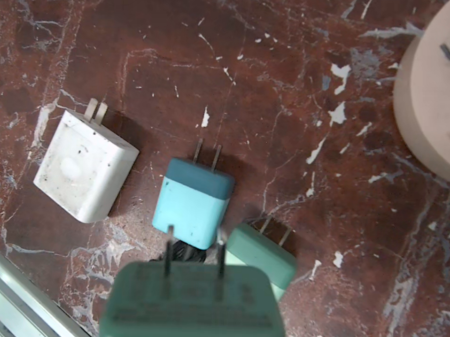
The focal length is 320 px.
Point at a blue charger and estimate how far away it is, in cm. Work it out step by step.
Position in the image: (192, 203)
Opposite edges: (163, 180), (227, 203)
Size in pixels = sqrt((227 - 163)**2 + (203 - 180)**2) = 68 px
Real size ~ 4.2 cm
Distance = focal length * real size / size in pixels = 320 * 4.2 / 68 = 19.8 cm
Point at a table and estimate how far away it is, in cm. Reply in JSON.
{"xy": [380, 280], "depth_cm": 18.5}
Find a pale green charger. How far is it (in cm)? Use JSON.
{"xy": [263, 256], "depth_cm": 18.0}
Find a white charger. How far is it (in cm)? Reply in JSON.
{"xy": [85, 166], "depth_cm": 21.4}
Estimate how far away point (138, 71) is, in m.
0.237
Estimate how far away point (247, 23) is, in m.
0.211
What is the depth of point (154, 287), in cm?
7.6
